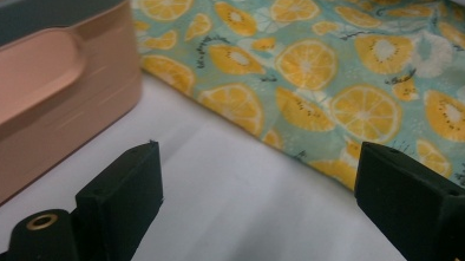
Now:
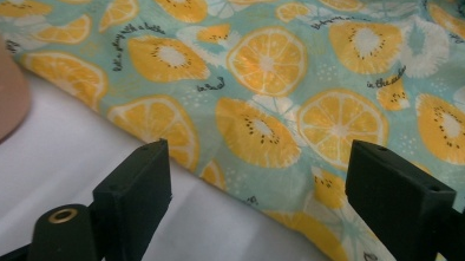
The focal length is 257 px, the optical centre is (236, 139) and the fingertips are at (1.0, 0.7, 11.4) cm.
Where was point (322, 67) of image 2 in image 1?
[349, 69]
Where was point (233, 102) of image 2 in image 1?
[285, 90]
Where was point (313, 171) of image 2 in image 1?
[345, 137]
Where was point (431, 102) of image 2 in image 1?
[437, 96]
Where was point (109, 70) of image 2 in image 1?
[194, 67]
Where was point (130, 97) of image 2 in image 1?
[213, 84]
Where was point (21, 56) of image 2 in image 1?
[138, 57]
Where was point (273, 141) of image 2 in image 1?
[316, 115]
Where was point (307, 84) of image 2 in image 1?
[337, 81]
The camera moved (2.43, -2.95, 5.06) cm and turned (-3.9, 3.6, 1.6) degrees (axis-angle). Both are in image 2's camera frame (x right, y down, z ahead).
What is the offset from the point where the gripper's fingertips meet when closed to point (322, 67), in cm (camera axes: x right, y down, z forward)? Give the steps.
Same point in image 1: (349, 69)
Lens distortion: small
Corrected for the turn = (349, 69) rotated by (3.9, -3.6, -1.6) degrees = (330, 49)
Shift in y = 49 - 67 = -18 px
Pixels from centre = 49 - 139 = -90 px
Depth = (focal length * move down - pixels from centre * move ahead) / shift = (257 * (-2.95) - (-90) * 5.06) / (-18) = (-758.15 - (-455.4)) / (-18) = -302.75 / (-18) = 16.8 cm
Right of the camera = (x - centre x) * depth / focal length = (322 - 236) * 16.8 / 257 = 5.6 cm
Down from the camera = (y - centre y) * depth / focal length = (67 - 139) * 16.8 / 257 = -4.7 cm
From the fingertips = (right, down, depth) - fingertips = (5.6, -4.7, 16.8) - (1.0, 0.7, 11.4) = (4.6, -5.4, 5.4) cm
Between the fingers? no
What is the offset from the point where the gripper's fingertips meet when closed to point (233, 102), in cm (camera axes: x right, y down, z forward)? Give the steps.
Same point in image 1: (285, 90)
Lens distortion: small
Corrected for the turn = (285, 90) rotated by (3.9, -3.6, -1.6) degrees = (267, 71)
Shift in x = 267 - 233 = 34 px
Pixels from centre = 267 - 236 = 31 px
Depth = (focal length * move right - pixels from centre * move ahead) / shift = (257 * 2.43 - 31 * 5.06) / 34 = (624.51 - 156.86) / 34 = 467.65 / 34 = 13.8 cm
Right of the camera = (x - centre x) * depth / focal length = (233 - 236) * 13.8 / 257 = -0.2 cm
Down from the camera = (y - centre y) * depth / focal length = (102 - 139) * 13.8 / 257 = -2.0 cm
From the fingertips = (right, down, depth) - fingertips = (-0.2, -2.0, 13.8) - (1.0, 0.7, 11.4) = (-1.2, -2.7, 2.4) cm
Between the fingers? no
